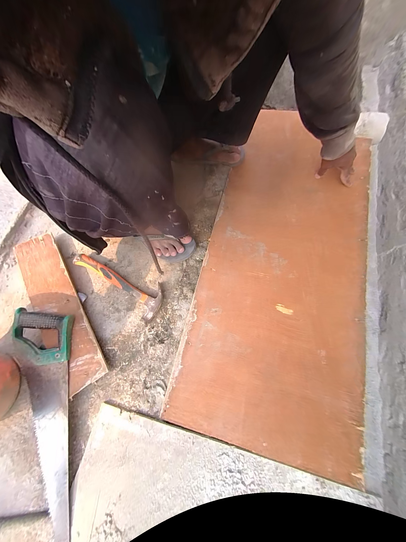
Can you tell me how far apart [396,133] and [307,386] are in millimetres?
715

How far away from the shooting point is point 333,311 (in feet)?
1.374

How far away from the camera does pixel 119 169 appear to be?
0.134 metres

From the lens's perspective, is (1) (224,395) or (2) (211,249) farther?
(2) (211,249)

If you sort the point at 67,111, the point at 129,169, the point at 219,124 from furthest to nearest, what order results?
1. the point at 219,124
2. the point at 129,169
3. the point at 67,111

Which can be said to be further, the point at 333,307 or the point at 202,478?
the point at 333,307

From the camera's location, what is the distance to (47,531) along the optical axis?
0.334 meters

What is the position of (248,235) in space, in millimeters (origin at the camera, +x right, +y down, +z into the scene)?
(128, -101, 494)

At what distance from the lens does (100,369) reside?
0.395 m

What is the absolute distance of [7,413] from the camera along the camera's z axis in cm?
38.2

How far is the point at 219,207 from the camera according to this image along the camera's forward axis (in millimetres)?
531

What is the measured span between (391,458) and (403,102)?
85.7 centimetres

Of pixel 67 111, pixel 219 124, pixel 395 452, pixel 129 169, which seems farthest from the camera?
pixel 219 124

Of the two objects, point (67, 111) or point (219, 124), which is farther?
point (219, 124)

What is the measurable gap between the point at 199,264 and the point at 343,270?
0.376 m

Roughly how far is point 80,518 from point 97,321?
0.358 meters

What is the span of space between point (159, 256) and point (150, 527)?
21.28 inches

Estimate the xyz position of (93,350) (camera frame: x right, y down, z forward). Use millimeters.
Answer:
(-250, 183, 404)

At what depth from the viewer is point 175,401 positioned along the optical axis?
0.385m

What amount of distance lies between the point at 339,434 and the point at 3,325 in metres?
0.796

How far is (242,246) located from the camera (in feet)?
1.596

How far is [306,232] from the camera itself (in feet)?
1.594

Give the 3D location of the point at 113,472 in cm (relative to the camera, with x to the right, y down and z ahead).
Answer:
(-17.9, 40.2, 35.2)
